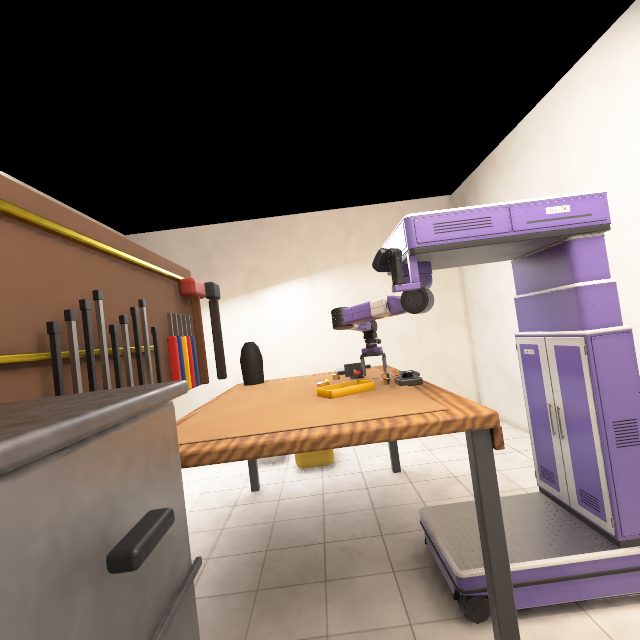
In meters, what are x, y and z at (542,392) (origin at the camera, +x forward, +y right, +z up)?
(1.649, 0.976, -0.318)

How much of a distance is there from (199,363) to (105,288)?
1187mm

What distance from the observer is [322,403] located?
5.049 feet

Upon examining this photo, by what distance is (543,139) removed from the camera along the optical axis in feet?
8.423

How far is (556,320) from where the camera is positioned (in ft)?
4.952

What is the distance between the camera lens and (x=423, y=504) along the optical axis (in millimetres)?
2212

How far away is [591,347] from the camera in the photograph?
1339 mm

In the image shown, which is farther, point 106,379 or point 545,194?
point 545,194

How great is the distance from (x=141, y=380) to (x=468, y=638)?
1.752 m

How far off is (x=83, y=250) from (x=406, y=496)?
223.6 cm

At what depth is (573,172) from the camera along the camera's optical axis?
7.637 ft

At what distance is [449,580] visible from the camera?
4.629 feet

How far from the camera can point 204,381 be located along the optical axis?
114.54 inches

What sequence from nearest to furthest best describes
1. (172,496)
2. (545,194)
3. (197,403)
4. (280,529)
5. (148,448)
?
(148,448) < (172,496) < (280,529) < (545,194) < (197,403)

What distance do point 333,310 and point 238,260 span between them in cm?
268.5

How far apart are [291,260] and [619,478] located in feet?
11.240

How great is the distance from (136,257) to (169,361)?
2.406 feet

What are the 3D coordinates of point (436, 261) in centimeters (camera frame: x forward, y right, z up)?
(158.3, 49.1, 24.6)

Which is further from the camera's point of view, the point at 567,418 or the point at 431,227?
the point at 567,418

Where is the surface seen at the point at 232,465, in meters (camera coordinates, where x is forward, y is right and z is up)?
(3.389, -0.789, -1.312)

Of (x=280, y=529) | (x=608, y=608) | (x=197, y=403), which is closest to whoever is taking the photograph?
(x=608, y=608)

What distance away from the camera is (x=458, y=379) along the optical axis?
4167 mm

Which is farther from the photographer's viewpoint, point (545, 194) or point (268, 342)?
point (268, 342)
